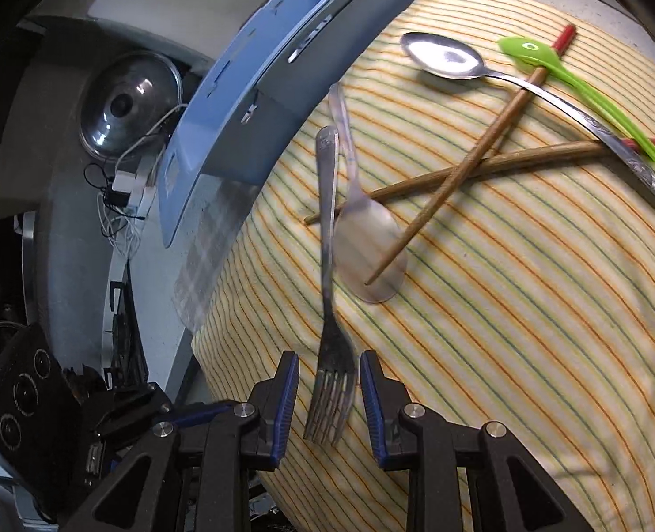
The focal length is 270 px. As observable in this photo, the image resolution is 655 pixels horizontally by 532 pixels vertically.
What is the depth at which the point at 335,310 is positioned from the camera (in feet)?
0.449

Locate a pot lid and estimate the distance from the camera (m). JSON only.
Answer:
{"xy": [128, 105], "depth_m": 0.437}

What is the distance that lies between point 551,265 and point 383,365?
3.41 inches

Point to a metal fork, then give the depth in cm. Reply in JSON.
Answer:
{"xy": [332, 370], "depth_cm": 13.1}

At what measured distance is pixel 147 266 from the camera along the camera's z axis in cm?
50.1

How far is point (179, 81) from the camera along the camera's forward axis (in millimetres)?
487

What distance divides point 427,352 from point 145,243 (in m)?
0.652

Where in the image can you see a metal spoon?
(446, 58)

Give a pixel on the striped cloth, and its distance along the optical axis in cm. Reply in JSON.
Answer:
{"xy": [525, 334], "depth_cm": 8.3}

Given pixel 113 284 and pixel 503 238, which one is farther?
pixel 113 284

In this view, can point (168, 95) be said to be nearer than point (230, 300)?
No

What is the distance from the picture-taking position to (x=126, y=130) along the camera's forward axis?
0.475 metres

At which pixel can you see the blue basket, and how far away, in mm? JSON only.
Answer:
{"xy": [238, 113], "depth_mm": 154}

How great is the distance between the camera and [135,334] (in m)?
0.512

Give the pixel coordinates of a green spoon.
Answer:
(561, 73)

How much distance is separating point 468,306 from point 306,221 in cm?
10.0

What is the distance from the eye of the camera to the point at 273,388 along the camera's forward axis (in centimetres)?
8.9

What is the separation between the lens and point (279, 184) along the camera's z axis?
0.607 feet

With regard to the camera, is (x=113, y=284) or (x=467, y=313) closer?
(x=467, y=313)

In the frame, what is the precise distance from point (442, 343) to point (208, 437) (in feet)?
0.311

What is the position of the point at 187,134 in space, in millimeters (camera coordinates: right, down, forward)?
(-156, -152, 254)

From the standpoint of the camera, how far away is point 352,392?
12.2cm

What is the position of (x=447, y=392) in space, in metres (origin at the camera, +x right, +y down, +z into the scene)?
(0.051, 0.052, 0.097)
